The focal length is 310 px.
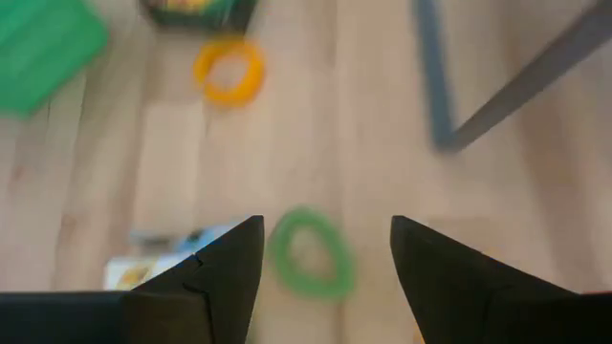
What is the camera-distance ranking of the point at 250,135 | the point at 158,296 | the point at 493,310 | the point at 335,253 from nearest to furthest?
the point at 158,296
the point at 493,310
the point at 335,253
the point at 250,135

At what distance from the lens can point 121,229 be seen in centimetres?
19.5

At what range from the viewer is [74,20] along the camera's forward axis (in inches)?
7.83

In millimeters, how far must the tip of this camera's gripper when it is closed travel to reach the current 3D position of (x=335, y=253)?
75

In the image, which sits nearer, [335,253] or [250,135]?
[335,253]

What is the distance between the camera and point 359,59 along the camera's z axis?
0.21 m

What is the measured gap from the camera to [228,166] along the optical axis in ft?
0.65

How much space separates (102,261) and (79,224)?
0.03 m

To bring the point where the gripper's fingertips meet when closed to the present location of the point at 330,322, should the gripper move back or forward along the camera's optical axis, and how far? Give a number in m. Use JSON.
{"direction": "forward", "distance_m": 0.061}

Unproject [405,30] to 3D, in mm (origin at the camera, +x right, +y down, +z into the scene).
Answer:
(70, -98, 210)

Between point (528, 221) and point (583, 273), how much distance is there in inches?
1.42

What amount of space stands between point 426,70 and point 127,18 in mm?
222

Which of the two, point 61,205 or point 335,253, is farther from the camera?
point 61,205

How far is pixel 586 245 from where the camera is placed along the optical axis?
0.17m

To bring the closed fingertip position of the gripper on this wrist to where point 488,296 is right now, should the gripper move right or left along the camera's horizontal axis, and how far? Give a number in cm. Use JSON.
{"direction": "right", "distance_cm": 2.7}

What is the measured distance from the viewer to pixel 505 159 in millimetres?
182

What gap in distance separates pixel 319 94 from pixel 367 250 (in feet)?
0.34

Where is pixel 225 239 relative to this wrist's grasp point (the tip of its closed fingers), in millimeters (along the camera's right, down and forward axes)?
(-31, -1, -26)

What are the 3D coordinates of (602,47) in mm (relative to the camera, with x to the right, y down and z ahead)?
(188, -79, 193)

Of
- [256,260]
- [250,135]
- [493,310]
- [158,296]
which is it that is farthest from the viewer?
[250,135]

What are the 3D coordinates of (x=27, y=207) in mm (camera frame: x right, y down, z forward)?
(-185, 23, 206)

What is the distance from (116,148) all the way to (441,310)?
215 mm

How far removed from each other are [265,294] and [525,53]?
221 mm

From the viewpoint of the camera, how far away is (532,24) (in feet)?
0.66

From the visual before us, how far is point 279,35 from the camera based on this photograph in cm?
21.8

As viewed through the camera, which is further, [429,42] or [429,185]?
[429,42]

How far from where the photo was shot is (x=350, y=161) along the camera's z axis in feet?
0.63
